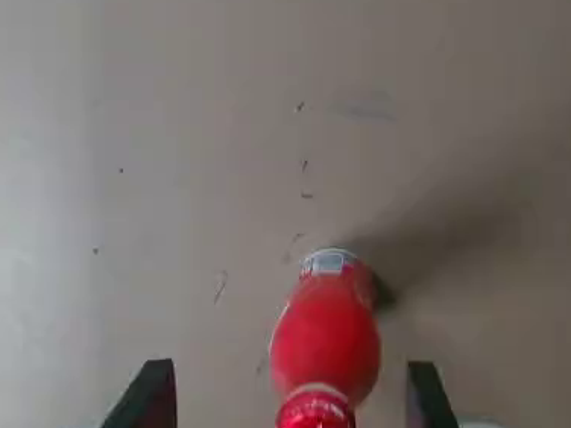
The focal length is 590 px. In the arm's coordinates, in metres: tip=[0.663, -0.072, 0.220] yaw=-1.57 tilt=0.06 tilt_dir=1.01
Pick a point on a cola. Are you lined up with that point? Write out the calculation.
Cola: pixel (324, 365)
Where the gripper would land: (331, 234)
Offset right in the image ≈ 0.004 m
Offset up in the image ≈ -0.024 m
Image right, in the arm's axes = (cos(yaw), sin(yaw)) = (cos(-1.57), sin(-1.57)) = (0.001, -1.000)
Image up, in the arm's axes = (-sin(yaw), cos(yaw)) = (1.000, 0.001)
Move = offset right × image right + offset up × image up = 0.004 × (0.001, -1.000) + (-0.024) × (1.000, 0.001) = (-0.024, -0.004) m
New position = tip + move = (0.663, -0.072) + (-0.024, -0.004) = (0.639, -0.076) m
Length of the move = √((-0.024)² + (-0.004)²) = 0.024 m
Lined up (within 0.02 m)? 0.024 ≥ 0.02, so no
